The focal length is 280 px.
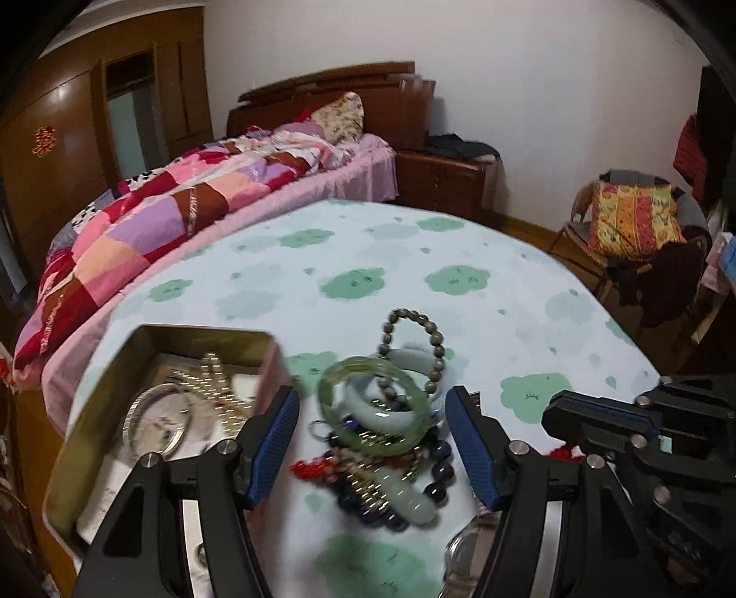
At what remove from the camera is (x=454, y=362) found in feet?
0.686

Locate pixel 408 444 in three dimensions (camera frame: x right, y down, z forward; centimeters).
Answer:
(2.0, 6.7, 13.8)

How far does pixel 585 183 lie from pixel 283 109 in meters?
2.187

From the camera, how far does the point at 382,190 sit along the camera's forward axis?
55.91 inches

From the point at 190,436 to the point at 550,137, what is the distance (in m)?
1.915

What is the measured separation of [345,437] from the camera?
15.0 cm

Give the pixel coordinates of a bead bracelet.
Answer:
(412, 354)

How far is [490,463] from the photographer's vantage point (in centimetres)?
6.9

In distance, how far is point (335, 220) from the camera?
37.8 centimetres

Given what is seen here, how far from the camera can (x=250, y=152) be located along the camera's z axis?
1.131 metres

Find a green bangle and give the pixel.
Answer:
(372, 404)

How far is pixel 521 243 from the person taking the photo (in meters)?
0.329

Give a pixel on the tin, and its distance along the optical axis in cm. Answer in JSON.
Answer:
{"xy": [152, 413], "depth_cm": 16.8}

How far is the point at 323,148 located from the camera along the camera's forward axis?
113.9 cm

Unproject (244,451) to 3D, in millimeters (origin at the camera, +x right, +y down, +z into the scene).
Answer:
(-38, 41, 73)

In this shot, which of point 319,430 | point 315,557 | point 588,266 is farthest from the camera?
point 588,266

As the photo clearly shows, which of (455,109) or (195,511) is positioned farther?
(455,109)

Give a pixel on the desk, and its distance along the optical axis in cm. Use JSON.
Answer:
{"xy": [505, 294], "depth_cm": 25.8}

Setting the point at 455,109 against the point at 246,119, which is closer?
the point at 455,109

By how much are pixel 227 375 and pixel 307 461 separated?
9.7 centimetres

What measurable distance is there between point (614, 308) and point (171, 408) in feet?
3.598
